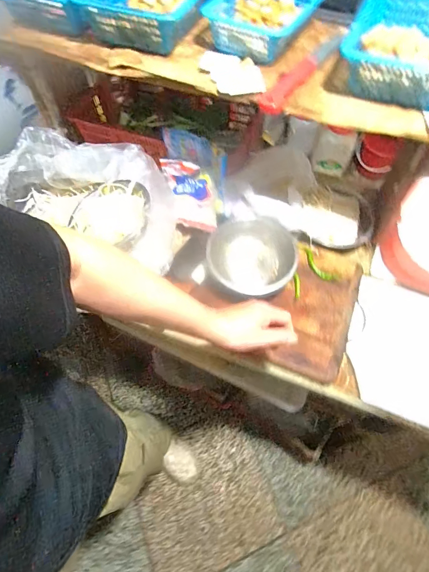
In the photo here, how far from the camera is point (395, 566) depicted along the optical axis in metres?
1.113

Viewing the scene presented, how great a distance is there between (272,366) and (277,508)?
0.788 meters

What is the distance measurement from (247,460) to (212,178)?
3.265 ft

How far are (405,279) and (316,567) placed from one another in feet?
3.232

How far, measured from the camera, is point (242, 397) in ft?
4.226

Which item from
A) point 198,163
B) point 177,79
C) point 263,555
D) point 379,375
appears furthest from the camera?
point 263,555

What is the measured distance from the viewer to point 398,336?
2.365ft

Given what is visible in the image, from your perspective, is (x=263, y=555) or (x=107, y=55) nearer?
(x=107, y=55)

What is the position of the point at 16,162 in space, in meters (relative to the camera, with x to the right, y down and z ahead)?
(-0.466, -0.291, 0.809)

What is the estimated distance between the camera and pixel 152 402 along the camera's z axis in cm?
132.5

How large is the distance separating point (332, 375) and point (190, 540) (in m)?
0.869

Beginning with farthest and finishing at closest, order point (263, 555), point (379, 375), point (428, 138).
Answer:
point (263, 555), point (379, 375), point (428, 138)

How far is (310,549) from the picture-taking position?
110.9 cm

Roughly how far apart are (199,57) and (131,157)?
0.246 metres

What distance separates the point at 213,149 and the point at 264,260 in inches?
10.56

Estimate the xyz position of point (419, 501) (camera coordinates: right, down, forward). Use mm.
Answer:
(732, 769, 1198)

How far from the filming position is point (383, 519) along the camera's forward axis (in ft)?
3.837

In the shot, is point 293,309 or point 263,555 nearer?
point 293,309

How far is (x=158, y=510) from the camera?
115.7cm

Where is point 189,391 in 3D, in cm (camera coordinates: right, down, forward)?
(-9.6, 41.3, 132.0)

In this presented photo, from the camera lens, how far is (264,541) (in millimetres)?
1116

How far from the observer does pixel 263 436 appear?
1255 mm

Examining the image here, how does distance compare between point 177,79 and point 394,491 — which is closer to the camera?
point 177,79
